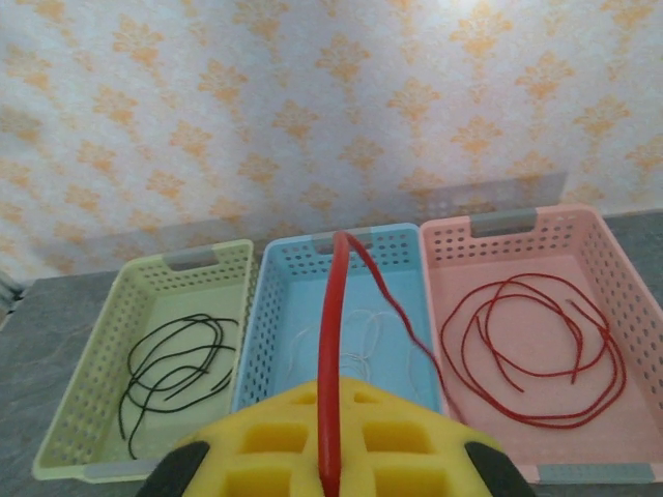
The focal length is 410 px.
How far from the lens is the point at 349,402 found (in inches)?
3.04

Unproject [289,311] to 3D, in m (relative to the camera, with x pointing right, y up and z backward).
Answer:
(-0.065, -0.093, -0.573)

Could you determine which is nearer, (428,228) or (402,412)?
(402,412)

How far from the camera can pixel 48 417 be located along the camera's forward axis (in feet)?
1.791

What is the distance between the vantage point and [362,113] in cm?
48.4

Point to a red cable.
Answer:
[334,341]

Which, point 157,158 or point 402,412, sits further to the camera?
point 157,158

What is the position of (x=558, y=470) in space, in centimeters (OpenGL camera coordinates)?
(17.4, -17.5, -31.2)

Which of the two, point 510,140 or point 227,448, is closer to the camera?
point 227,448

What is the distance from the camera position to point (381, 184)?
0.561 m

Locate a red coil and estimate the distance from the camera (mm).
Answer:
(538, 351), 457 mm

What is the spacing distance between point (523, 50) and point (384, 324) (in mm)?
351

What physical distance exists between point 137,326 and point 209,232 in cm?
17.6

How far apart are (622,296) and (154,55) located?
573 mm

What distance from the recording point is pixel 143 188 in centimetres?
58.8

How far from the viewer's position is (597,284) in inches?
18.82

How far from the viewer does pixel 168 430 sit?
1.614ft

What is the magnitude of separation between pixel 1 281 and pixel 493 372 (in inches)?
33.63

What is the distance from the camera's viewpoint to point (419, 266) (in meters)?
0.532
